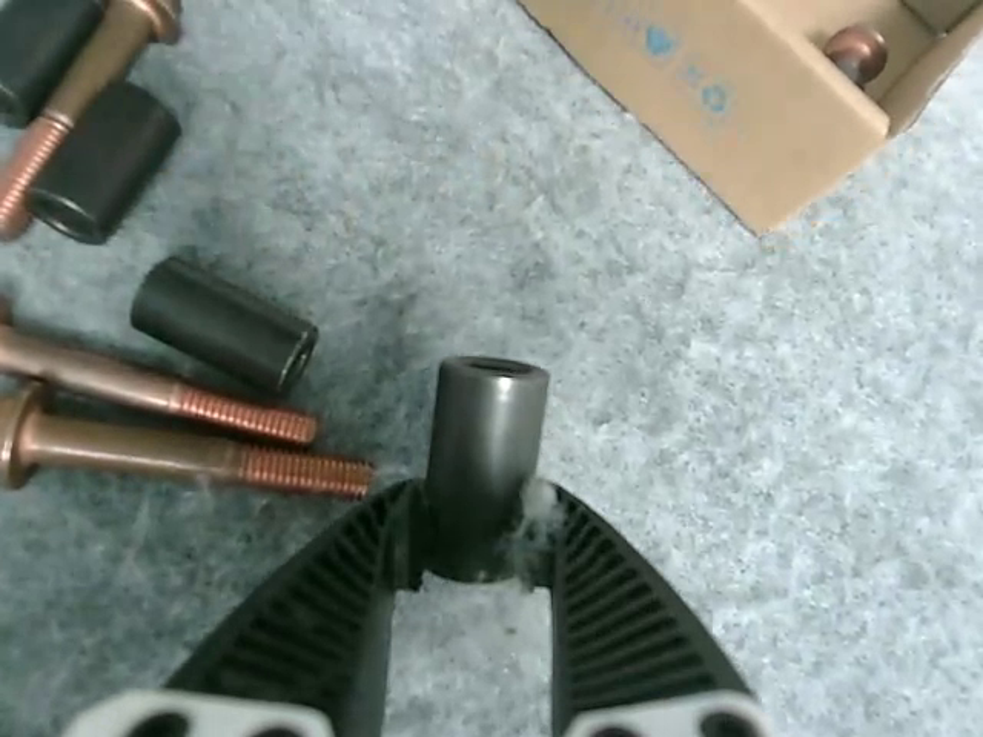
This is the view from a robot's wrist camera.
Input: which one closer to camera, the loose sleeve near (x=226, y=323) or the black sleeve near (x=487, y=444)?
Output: The black sleeve.
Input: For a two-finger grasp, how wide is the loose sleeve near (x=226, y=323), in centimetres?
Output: 1.7 cm.
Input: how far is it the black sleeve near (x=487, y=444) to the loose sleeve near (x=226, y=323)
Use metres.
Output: 0.064 m.
